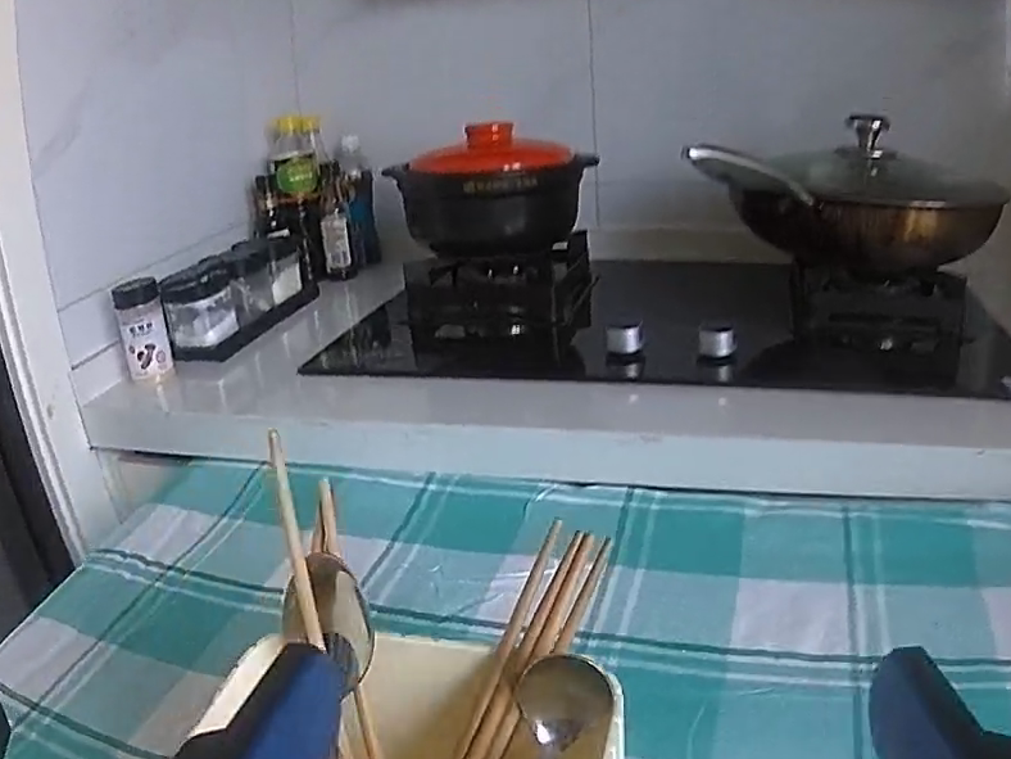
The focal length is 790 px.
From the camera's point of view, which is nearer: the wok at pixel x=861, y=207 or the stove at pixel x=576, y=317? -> The wok is the nearer one.
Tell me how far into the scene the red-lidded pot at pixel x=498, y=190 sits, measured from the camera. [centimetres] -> 80.8 cm from the camera.
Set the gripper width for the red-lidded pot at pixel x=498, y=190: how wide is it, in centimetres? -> Around 20.1 cm, I'd say.
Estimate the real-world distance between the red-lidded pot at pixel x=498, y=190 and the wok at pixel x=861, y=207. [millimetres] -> Estimated: 375 mm.
